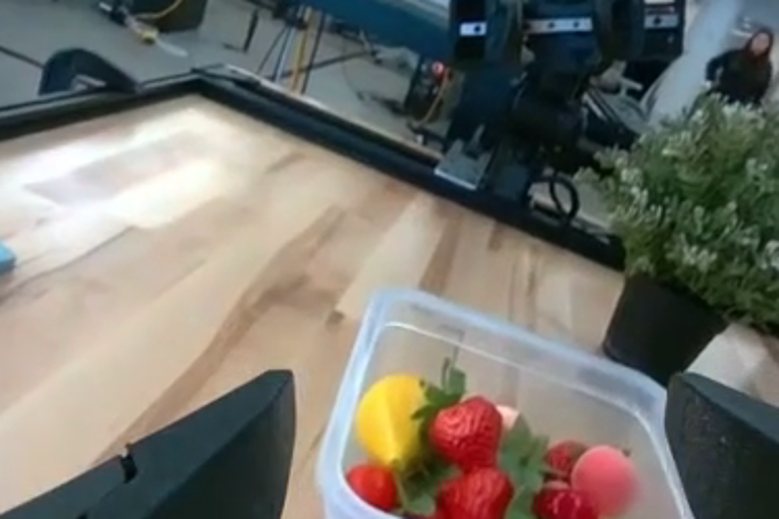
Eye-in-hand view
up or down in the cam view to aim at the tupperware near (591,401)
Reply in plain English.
Down, in its own frame.

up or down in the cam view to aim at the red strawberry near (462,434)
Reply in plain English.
Down, in its own frame.

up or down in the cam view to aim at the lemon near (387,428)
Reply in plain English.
Down, in its own frame.

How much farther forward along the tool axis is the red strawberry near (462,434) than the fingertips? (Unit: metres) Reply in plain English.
0.155 metres forward.

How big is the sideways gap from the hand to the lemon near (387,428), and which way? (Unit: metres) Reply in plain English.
For the lemon near (387,428): 0.027 metres to the left.

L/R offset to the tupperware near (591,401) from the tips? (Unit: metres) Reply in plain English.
Should be 0.080 metres to the right.

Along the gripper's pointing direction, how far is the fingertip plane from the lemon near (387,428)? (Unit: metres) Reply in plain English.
0.168 metres more.

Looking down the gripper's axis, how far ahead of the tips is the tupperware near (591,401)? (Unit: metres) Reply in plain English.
Roughly 0.228 metres ahead of the tips.

